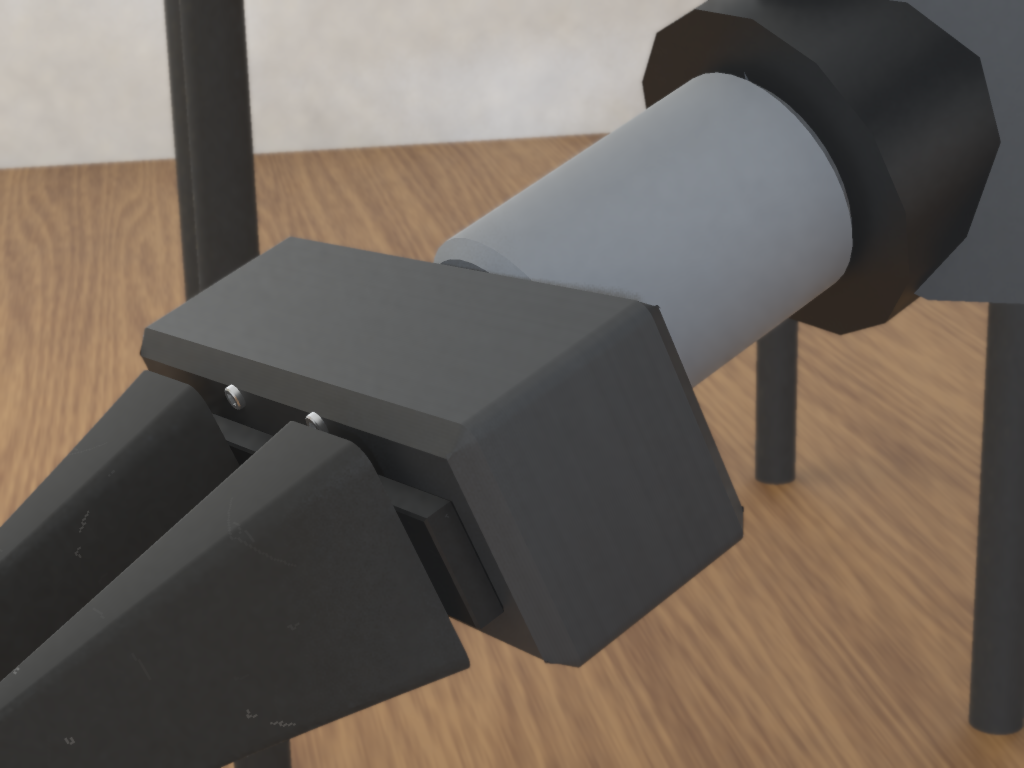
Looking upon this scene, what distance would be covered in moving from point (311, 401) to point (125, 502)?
45 millimetres

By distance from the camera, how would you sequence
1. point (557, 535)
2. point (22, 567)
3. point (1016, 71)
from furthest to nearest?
1. point (1016, 71)
2. point (22, 567)
3. point (557, 535)

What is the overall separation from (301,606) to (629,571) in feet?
0.180

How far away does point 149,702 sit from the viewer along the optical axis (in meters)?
0.340

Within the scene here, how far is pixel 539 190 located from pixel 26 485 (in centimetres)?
111.5

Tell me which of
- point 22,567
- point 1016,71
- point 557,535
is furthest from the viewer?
point 1016,71

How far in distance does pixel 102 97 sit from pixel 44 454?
1.096 meters

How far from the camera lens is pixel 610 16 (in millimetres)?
2616

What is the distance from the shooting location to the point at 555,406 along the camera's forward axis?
1.097 feet

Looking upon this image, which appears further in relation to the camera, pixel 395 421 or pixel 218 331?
pixel 218 331

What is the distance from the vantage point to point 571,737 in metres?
1.078

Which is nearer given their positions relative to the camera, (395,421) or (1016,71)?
(395,421)

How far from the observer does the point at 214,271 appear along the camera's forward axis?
0.923m

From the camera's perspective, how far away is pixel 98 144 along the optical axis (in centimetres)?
254.5

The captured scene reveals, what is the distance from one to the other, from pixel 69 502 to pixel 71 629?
47 mm

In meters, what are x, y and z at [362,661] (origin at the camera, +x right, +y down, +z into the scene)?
(-0.025, 0.047, 0.350)

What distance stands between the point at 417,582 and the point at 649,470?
4.3cm

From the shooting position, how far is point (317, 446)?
1.137ft

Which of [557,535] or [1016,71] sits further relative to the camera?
[1016,71]

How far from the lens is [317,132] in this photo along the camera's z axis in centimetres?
259.1

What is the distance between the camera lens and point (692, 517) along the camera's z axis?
1.158 ft

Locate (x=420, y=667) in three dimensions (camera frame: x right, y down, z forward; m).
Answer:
(-0.016, 0.048, 0.354)

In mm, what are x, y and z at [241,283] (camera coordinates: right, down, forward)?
(-57, -21, 435)
